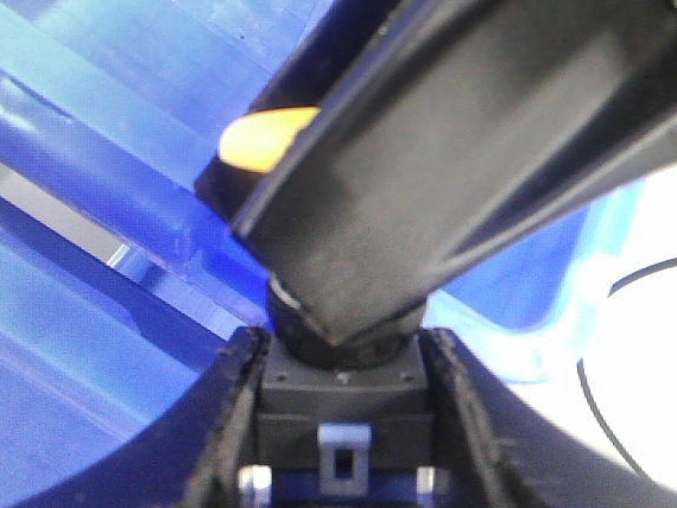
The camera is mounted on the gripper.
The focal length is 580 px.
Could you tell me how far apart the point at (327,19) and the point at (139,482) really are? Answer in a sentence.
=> The straight-line distance between the point at (327,19) and the point at (139,482) is 0.067 meters.
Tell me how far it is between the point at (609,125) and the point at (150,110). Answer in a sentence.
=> The distance of the point at (609,125) from the point at (150,110) is about 0.119 meters.
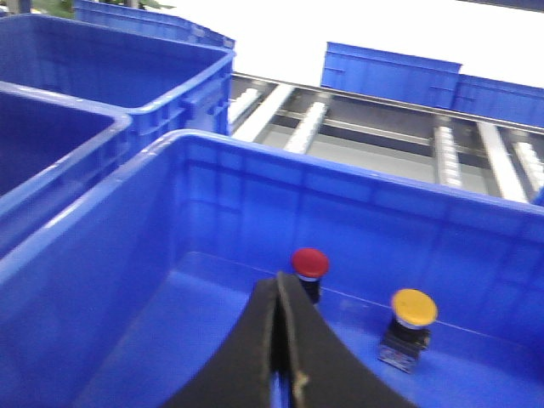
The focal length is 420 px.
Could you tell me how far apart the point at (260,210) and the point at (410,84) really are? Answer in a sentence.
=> The straight-line distance between the point at (260,210) and the point at (410,84) is 1.094 meters.
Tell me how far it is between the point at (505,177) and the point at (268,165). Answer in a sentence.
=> The distance of the point at (505,177) from the point at (268,165) is about 0.561 meters.
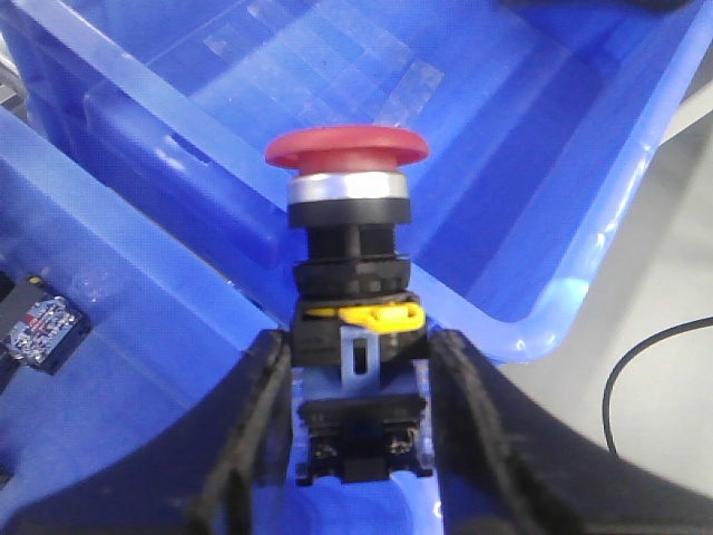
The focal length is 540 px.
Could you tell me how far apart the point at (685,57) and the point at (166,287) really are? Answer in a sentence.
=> The straight-line distance between the point at (685,57) and the point at (166,287) is 0.308 meters.
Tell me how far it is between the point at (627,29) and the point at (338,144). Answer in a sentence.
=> The distance of the point at (627,29) from the point at (338,144) is about 0.516 meters.
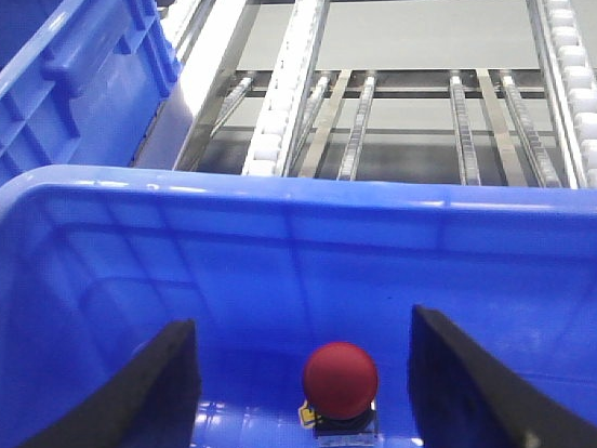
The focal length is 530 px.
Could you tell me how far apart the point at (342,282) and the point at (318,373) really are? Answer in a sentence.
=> The straight-line distance between the point at (342,282) and the point at (318,373) is 0.048 meters.
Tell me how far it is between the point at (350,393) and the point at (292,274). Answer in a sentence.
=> The distance of the point at (350,393) from the point at (292,274) is about 0.066 meters.
